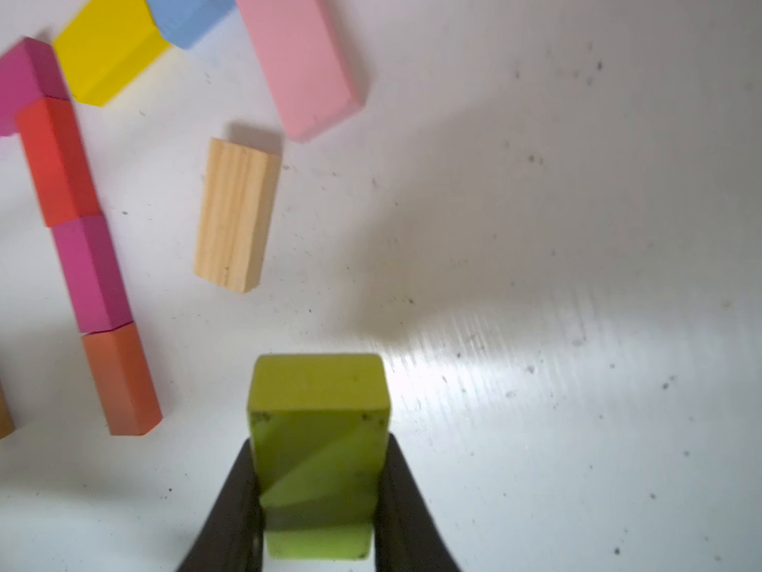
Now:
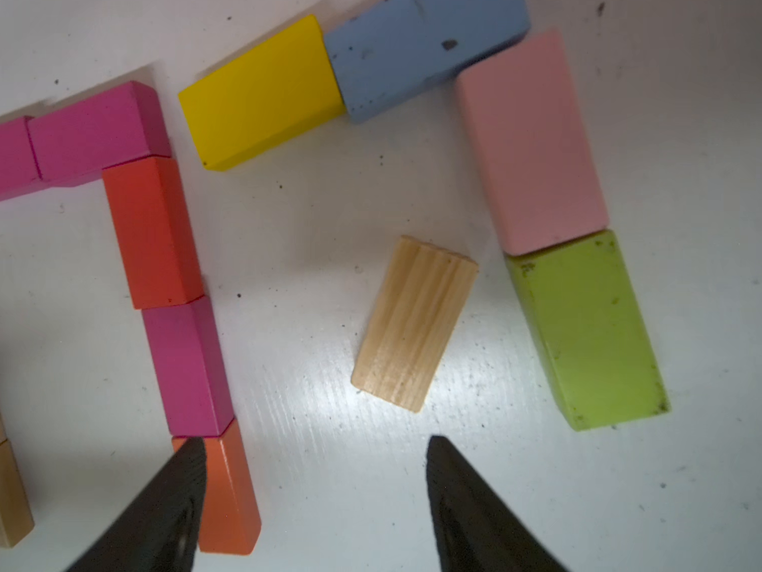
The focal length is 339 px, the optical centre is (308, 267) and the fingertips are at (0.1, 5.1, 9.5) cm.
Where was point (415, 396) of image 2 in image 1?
[237, 278]
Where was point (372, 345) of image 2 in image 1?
[203, 236]
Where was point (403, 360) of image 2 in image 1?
[225, 246]
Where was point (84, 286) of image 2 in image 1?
[24, 218]
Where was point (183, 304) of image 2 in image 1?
[75, 218]
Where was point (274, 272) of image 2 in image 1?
[147, 189]
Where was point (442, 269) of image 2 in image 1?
[241, 161]
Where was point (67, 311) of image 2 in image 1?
[16, 240]
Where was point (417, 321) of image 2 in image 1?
[229, 210]
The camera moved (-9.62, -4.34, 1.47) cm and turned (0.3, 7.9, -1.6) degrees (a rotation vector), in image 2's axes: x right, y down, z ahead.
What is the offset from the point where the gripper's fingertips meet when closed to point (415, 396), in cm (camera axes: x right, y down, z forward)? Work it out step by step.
In image 1: (237, 278)
Lens distortion: small
With the camera's turn undone = (237, 278) rotated by (-0.3, -7.9, 1.6) degrees = (186, 278)
Parallax in x = 186 - 415 = -229 px
Pixels from centre = 186 - 308 = -122 px
Depth = (focal length * move right - pixels from centre * move ahead) / parallax = (339 * (-9.62) - (-122) * 1.47) / (-229) = (-3261.18 - (-179.34)) / (-229) = -3081.84 / (-229) = 13.5 cm
Right of the camera ≈ 4.2 cm
Down from the camera ≈ 4.7 cm
From the fingertips = (right, down, depth) - fingertips = (4.2, 4.7, 13.5) - (0.1, 5.1, 9.5) = (4.1, -0.4, 4.0) cm
Is that point where the fingertips would close? no
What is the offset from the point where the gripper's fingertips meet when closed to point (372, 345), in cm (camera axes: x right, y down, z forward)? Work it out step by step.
In image 1: (203, 236)
Lens distortion: small
With the camera's turn undone = (203, 236) rotated by (-0.3, -7.9, 1.6) degrees = (150, 232)
Parallax in x = 150 - 372 = -222 px
Pixels from centre = 150 - 308 = -158 px
Depth = (focal length * move right - pixels from centre * move ahead) / parallax = (339 * (-9.62) - (-158) * 1.47) / (-222) = (-3261.18 - (-232.26)) / (-222) = -3028.92 / (-222) = 13.6 cm
Right of the camera ≈ 2.6 cm
Down from the camera ≈ 2.9 cm
From the fingertips = (right, down, depth) - fingertips = (2.6, 2.9, 13.6) - (0.1, 5.1, 9.5) = (2.5, -2.2, 4.1) cm
Is that point where the fingertips would close? no
